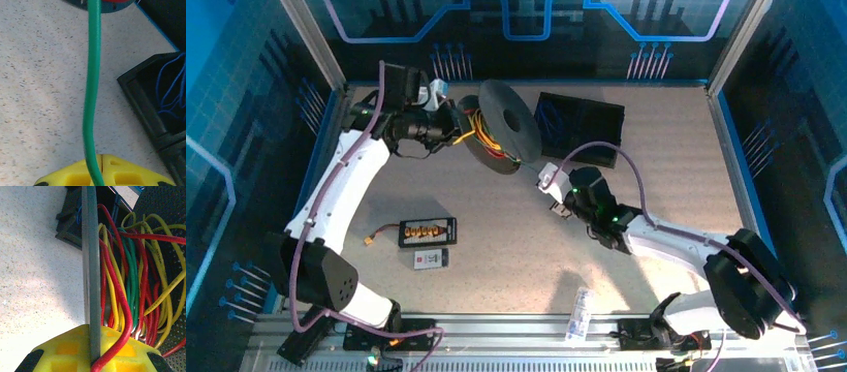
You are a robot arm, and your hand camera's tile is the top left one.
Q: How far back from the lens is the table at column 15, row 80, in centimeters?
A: Approximately 22.9 cm
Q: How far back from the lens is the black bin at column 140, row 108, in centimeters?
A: Approximately 24.8 cm
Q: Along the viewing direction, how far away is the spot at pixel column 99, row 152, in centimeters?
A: Approximately 22.5 cm
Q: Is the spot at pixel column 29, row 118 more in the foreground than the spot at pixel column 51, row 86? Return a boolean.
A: True
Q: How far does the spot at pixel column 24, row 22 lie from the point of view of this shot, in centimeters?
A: Approximately 28.4 cm
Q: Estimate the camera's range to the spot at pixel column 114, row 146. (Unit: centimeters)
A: Approximately 23.9 cm
